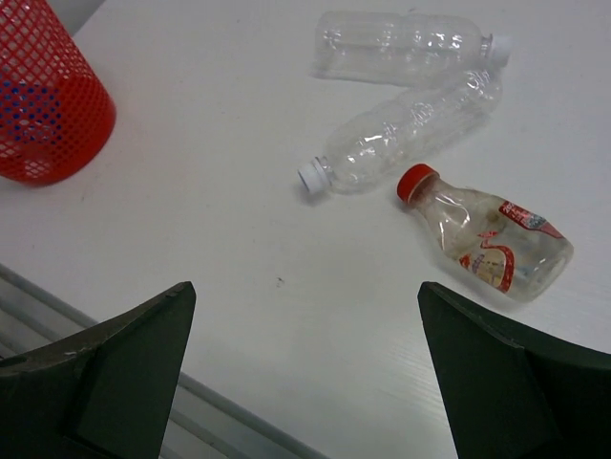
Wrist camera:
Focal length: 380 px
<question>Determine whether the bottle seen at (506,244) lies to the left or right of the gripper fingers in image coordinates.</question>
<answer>right</answer>
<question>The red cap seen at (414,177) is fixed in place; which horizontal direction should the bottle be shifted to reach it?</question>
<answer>left</answer>
